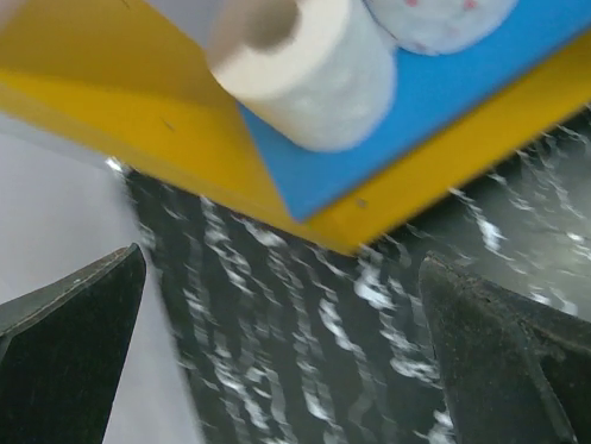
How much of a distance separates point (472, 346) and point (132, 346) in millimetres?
530

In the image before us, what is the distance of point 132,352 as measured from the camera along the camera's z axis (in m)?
0.560

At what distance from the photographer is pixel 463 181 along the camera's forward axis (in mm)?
452

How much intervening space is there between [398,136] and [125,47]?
197 mm

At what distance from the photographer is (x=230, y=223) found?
1.906ft

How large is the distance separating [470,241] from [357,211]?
11.4cm

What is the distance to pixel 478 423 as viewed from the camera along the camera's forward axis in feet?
0.345

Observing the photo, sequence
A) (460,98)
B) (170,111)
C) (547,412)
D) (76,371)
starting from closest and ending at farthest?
(547,412) → (76,371) → (170,111) → (460,98)

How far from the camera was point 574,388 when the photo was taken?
70 mm

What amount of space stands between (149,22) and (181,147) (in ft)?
0.417

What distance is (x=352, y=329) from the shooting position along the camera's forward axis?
0.478 meters

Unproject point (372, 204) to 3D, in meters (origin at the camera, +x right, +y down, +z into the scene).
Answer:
(0.080, -0.019, 0.484)

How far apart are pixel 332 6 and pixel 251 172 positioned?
138mm

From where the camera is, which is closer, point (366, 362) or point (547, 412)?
point (547, 412)

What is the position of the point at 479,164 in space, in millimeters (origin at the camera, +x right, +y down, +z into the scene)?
(175, -54, 444)

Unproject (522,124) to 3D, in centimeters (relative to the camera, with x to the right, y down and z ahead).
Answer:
(21.1, -9.1, 43.3)

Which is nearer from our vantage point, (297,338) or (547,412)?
(547,412)

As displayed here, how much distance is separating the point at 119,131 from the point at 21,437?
6.77 inches

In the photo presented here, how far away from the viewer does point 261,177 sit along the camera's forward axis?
0.369m

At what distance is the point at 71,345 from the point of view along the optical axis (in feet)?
0.335

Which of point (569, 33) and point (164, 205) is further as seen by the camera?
point (164, 205)

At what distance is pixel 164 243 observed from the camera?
24.62 inches

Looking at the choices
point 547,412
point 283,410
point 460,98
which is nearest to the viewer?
point 547,412
